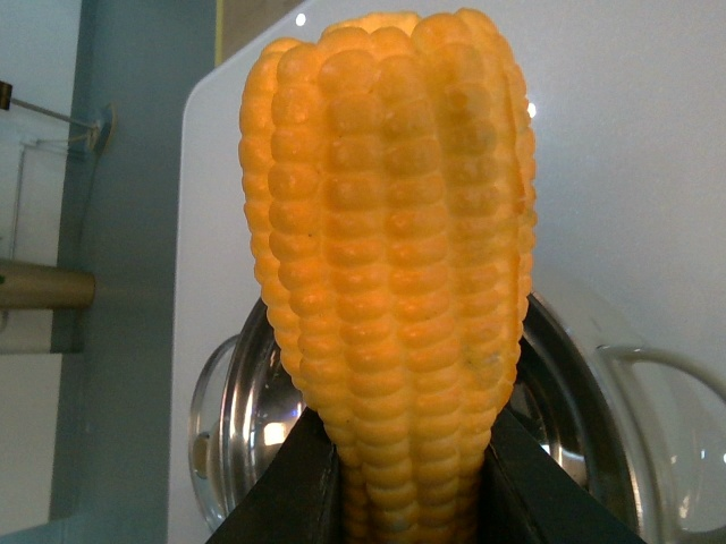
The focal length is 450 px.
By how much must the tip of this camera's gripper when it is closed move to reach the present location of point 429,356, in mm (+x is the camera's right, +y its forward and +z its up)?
(2, -35, 11)

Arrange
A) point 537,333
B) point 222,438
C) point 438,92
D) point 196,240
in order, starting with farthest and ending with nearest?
point 196,240, point 222,438, point 537,333, point 438,92

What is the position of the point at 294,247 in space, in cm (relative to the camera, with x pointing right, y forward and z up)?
(-1.0, 6.7, 0.4)

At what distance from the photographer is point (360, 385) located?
67mm

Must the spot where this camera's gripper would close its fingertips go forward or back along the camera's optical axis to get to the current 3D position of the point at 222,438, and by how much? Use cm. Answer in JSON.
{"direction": "forward", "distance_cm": 18.3}

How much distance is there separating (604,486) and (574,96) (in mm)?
265

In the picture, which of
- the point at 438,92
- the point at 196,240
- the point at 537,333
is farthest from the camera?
the point at 196,240

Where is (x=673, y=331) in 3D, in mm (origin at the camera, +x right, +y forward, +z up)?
(182, 262, -32)

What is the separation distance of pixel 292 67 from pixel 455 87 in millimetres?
24

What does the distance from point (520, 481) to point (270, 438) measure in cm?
24.7

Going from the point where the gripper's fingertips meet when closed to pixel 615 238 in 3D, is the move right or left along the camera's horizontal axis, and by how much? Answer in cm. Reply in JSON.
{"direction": "right", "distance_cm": 15.5}

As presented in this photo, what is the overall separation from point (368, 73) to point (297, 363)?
0.045 meters

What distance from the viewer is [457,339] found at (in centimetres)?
6.7

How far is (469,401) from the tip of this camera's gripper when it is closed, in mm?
33

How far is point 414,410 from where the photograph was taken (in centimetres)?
6.7

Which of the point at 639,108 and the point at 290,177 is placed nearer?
the point at 290,177

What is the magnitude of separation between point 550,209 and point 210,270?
1.336ft

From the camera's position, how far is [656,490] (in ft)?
0.527

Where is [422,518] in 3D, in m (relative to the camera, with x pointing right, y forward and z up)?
(0.010, 0.073, -0.039)

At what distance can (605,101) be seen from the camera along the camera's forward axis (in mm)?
305

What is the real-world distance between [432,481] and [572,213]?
0.283 meters

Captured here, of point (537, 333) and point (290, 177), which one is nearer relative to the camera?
point (290, 177)

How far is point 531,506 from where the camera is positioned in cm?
6.0

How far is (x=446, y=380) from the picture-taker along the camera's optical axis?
0.067 m

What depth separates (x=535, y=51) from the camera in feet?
1.117

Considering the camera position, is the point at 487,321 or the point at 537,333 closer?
the point at 487,321

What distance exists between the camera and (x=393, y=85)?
0.062m
